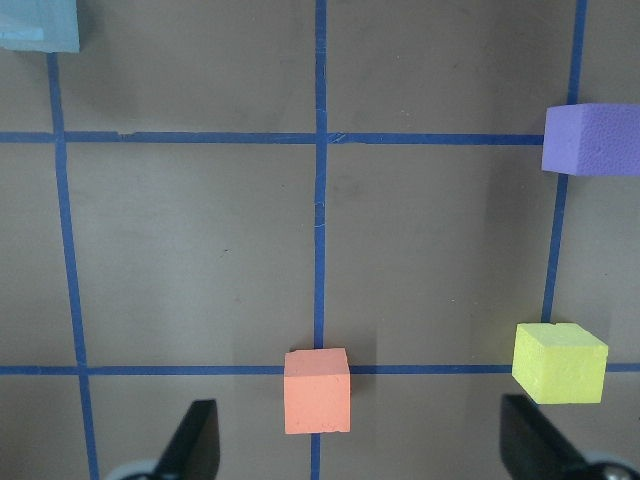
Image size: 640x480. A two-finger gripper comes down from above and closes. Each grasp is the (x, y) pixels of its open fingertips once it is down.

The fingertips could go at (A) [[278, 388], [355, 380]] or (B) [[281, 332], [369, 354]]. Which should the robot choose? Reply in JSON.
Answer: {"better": "A", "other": "slips"}

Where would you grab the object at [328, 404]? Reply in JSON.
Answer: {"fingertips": [[275, 389], [358, 386]]}

